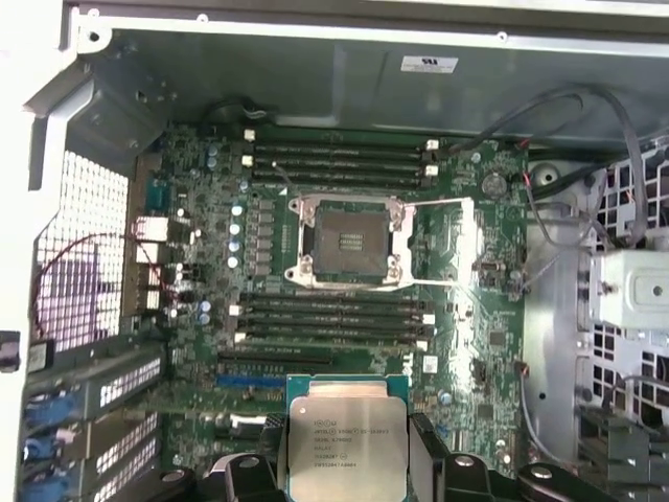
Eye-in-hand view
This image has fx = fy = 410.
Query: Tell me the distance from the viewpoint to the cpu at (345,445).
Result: Close to 14.3 cm.
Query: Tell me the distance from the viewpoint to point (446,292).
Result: Close to 33.3 cm.
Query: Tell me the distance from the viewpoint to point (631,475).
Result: Close to 25.8 cm.
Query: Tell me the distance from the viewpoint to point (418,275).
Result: Close to 33.3 cm.
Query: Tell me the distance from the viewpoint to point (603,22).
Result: Close to 19.0 cm.
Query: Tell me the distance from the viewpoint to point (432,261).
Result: Close to 33.4 cm.
